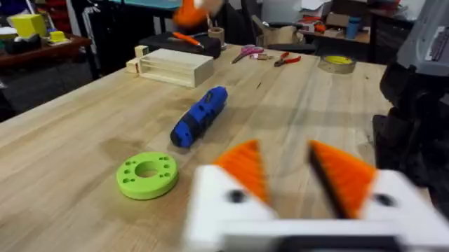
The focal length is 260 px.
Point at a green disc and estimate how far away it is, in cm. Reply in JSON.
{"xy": [147, 172], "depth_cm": 39.9}
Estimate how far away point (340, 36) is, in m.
1.905
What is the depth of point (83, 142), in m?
0.468
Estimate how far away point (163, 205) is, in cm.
35.0
